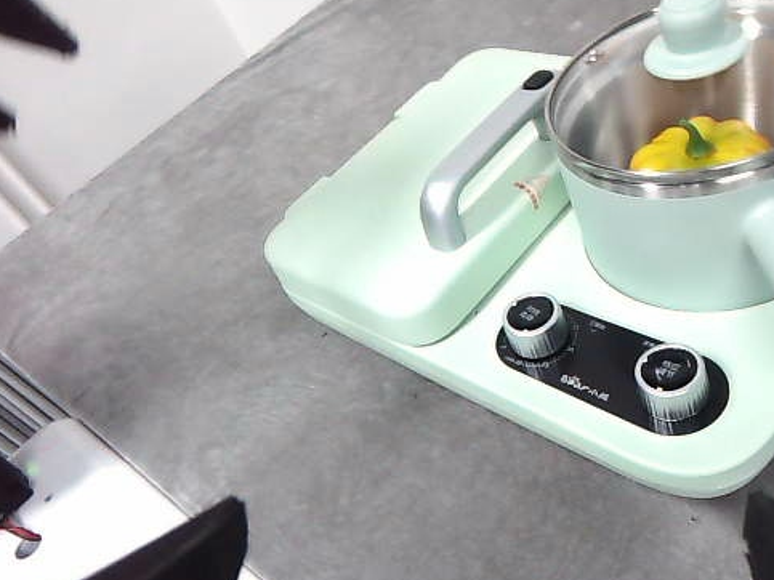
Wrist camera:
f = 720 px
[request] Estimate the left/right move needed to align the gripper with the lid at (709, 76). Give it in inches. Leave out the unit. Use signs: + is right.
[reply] 4.2
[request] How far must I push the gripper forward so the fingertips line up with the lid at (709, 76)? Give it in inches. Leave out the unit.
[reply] 10.9
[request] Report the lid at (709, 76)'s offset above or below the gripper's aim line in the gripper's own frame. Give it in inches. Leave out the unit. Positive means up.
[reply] 2.6
